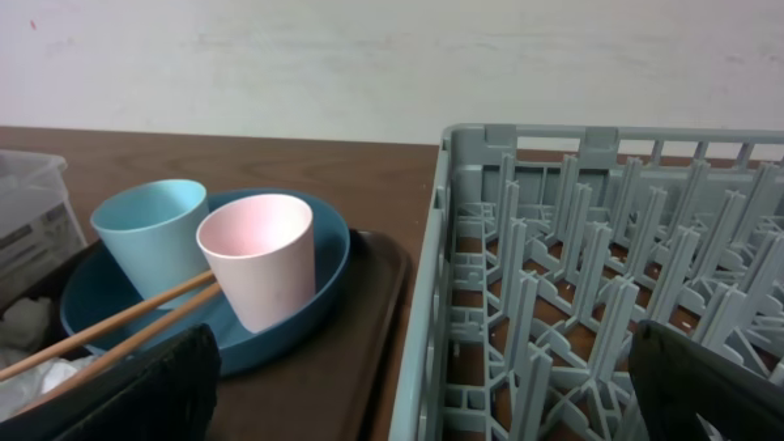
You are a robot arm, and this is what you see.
Q: Can you tell how far the plate @ (99, 292) is from the camera?
A: About 30.8cm.
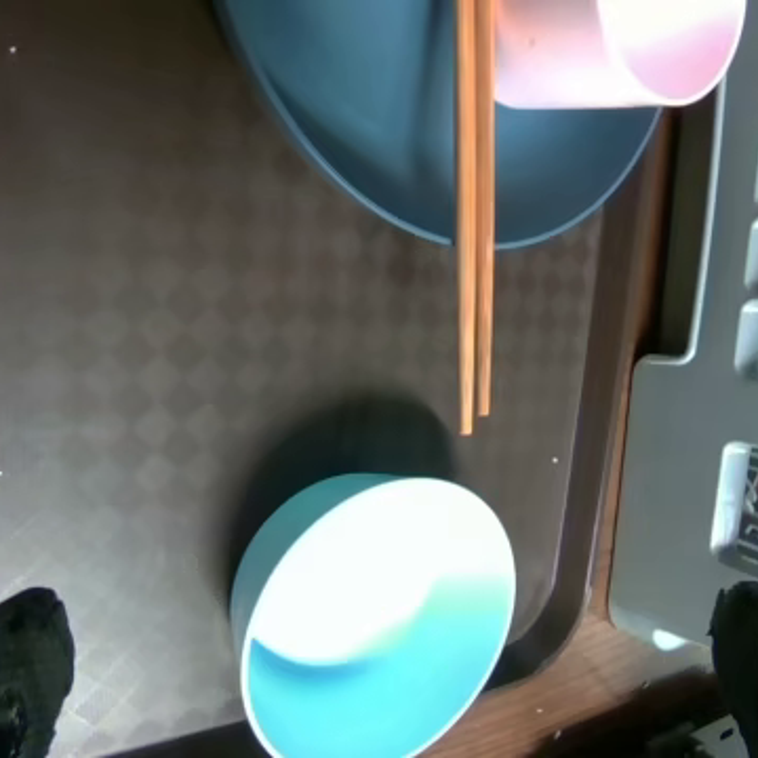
Q: Can you tell how far the light blue cup @ (373, 588) is from the camera?
A: About 30.5cm.
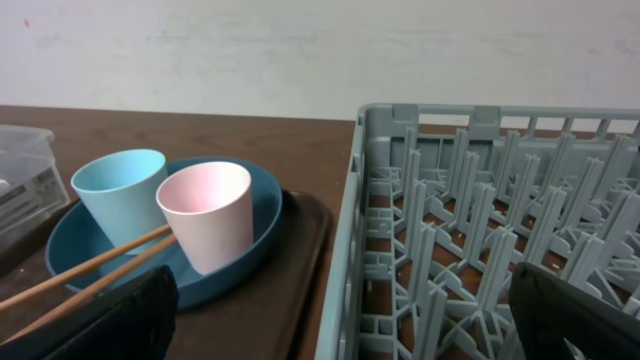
Q: Can you tell how far the brown tray @ (240, 327) is from the camera?
A: About 26.9cm.
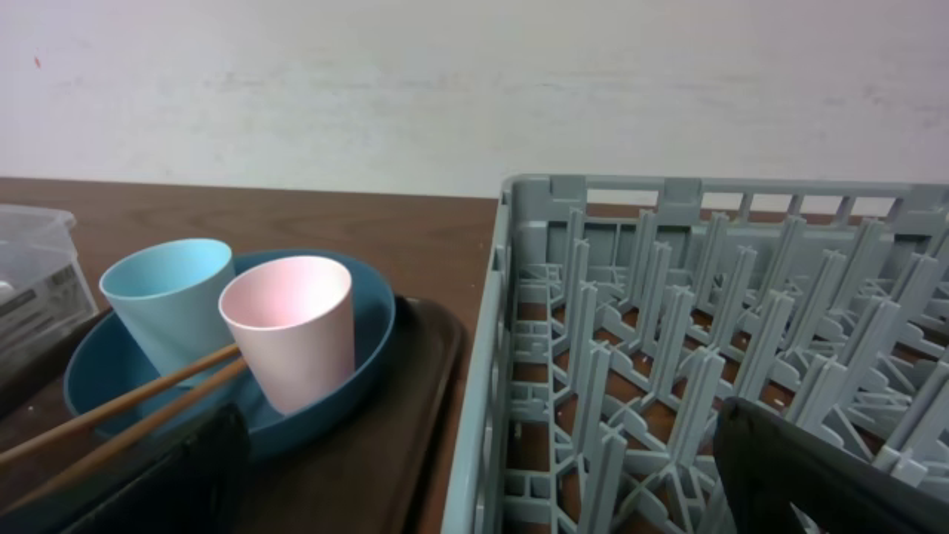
Q: Can you tell how far the pinkish-white cup @ (285, 304) is from the camera?
A: About 31.5cm.
